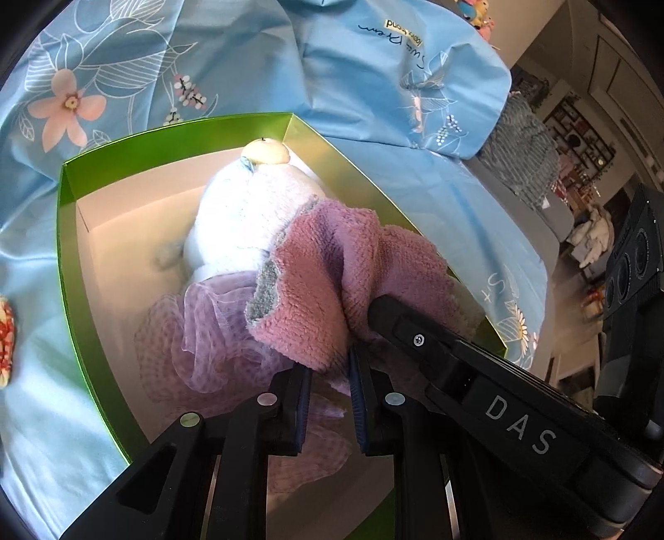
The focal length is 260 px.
* **estimated depth of the white plush toy located at [244, 220]:** 10.3 cm
* **distance from camera to the spot at [325, 353]:** 9.6 cm
* **lens-to-spot at [508, 194] distance:** 74.9 cm
